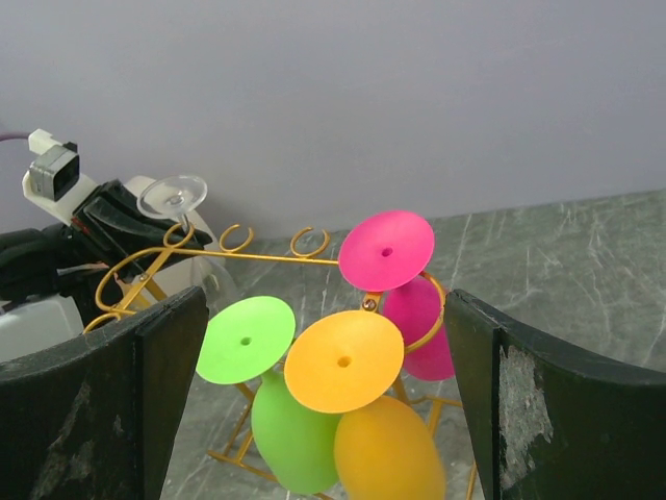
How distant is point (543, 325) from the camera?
58.0cm

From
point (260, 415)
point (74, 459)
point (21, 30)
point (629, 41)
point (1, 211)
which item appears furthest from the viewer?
point (1, 211)

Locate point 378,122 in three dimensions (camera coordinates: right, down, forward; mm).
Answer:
(62, -208, 682)

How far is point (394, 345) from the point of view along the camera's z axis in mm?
249

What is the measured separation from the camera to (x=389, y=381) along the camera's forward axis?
231 millimetres

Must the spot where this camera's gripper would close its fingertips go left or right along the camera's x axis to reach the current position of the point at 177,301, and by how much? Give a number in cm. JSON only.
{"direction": "left", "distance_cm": 4.6}

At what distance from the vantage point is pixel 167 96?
0.695 metres

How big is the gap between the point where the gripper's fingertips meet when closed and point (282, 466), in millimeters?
243

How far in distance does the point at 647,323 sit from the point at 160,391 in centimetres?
64.7

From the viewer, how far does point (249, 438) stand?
60.0 centimetres

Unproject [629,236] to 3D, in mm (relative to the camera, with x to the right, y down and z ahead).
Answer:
(466, -16, 655)

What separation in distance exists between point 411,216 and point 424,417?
34.6 cm

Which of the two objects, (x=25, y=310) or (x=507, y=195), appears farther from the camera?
(x=507, y=195)

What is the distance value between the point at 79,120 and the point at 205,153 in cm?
23.7

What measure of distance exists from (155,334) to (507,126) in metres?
0.671

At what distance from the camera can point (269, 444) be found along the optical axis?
1.058 ft

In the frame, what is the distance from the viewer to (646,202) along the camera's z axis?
69.1cm

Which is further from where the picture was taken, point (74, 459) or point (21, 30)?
point (21, 30)

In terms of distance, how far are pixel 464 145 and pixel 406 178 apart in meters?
0.119

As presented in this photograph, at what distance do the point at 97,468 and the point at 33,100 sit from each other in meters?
0.881

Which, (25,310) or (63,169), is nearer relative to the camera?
(63,169)

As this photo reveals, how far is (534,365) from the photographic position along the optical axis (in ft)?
0.276

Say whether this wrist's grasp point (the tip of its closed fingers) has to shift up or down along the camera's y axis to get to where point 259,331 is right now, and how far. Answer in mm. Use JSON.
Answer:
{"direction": "down", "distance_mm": 43}

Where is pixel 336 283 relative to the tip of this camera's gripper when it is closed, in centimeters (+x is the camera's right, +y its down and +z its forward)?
(-0.5, 5.2, 61.8)

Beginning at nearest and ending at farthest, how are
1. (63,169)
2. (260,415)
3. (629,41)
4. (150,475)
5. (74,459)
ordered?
(74,459), (150,475), (260,415), (63,169), (629,41)

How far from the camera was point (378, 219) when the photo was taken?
335mm

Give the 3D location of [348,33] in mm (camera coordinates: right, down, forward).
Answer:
(10, -307, 586)
